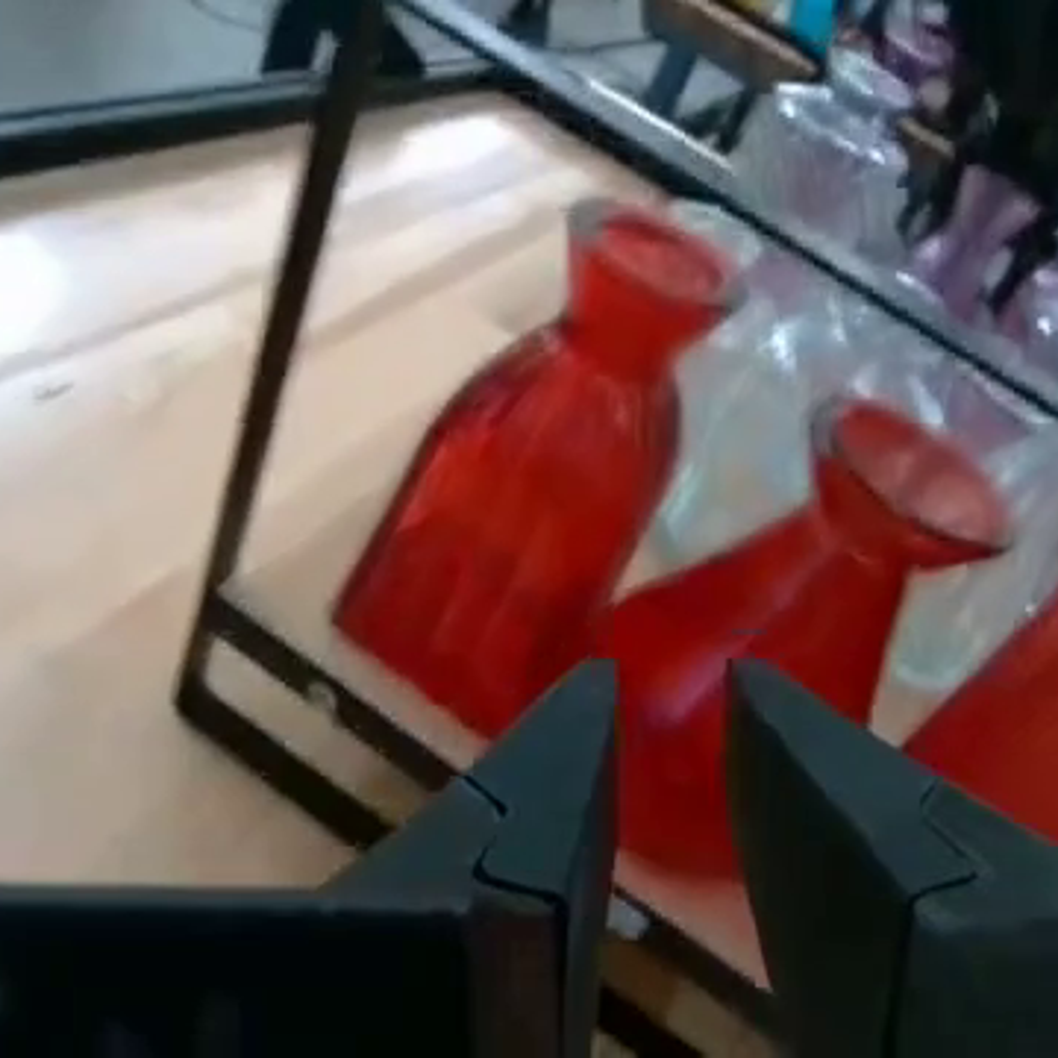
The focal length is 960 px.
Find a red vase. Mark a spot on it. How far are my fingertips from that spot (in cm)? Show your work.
Where the fingertips would meet: pixel (685, 703), depth ≈ 11.0 cm
Red vase: pixel (509, 530), depth ≈ 19.8 cm
Forward = object depth − fingertip depth = 19.8 − 11.0 = 8.8 cm
Right of the fingertips ≈ -2.8 cm
Down from the fingertips ≈ -2.0 cm
Straight-line distance = √(forward² + right² + down²) = √(8.8² + (-2.8)² + (-2.0)²) = 9.4 cm
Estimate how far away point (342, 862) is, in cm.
23.3
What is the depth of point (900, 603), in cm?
18.2
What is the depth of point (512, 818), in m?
0.07
